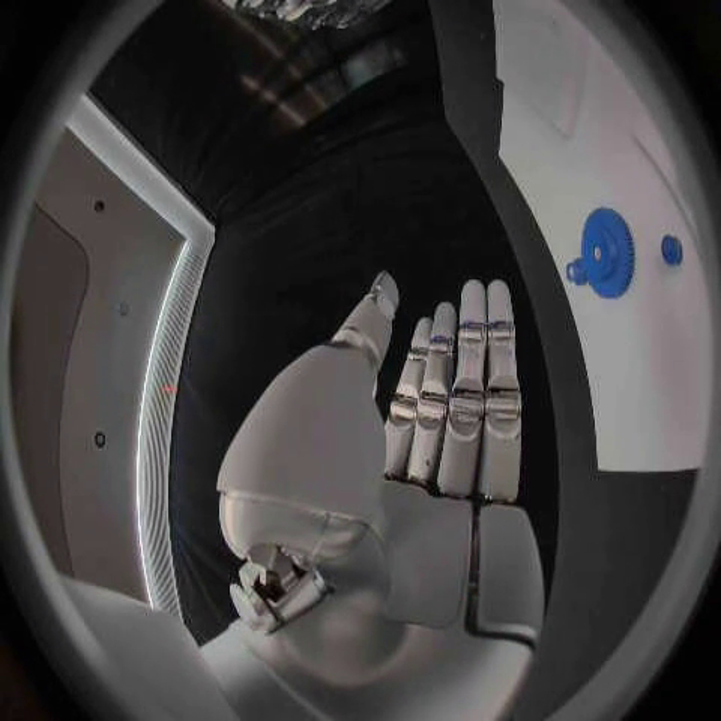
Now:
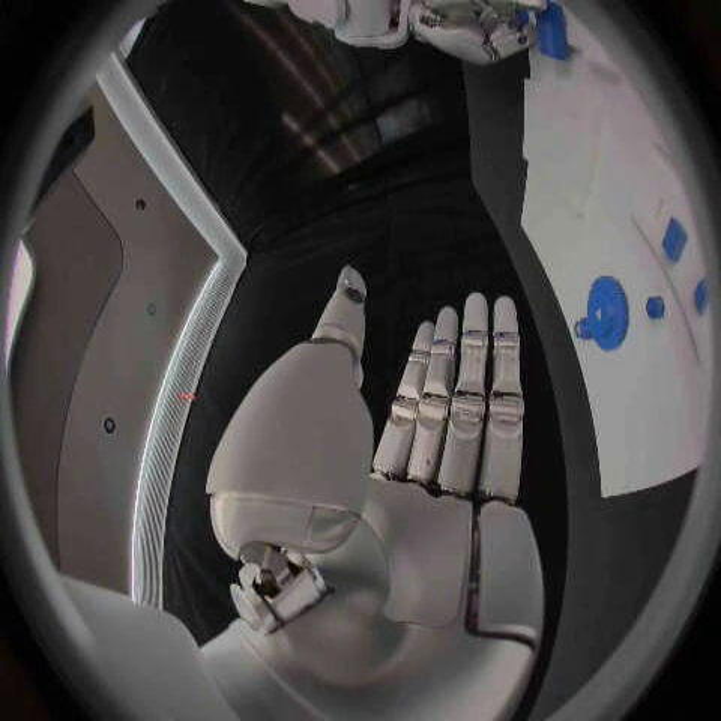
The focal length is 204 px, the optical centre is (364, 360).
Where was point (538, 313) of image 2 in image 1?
[523, 254]
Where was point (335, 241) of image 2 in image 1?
[304, 198]
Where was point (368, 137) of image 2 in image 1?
[334, 83]
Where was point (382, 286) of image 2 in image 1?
[356, 237]
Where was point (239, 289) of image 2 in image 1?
[210, 266]
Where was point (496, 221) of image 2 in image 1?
[473, 156]
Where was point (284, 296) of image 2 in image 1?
[255, 265]
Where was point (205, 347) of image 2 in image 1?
[183, 334]
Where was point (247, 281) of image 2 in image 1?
[217, 257]
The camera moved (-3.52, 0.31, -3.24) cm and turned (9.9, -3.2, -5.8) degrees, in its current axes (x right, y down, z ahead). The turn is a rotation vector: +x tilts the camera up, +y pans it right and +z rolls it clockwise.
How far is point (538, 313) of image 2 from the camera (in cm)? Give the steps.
In image 1: (523, 254)
Lens distortion: too large to triangulate
Depth ≈ 28.3 cm
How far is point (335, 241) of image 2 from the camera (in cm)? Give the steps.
In image 1: (304, 198)
Lens distortion: too large to triangulate
Depth ≈ 107.6 cm
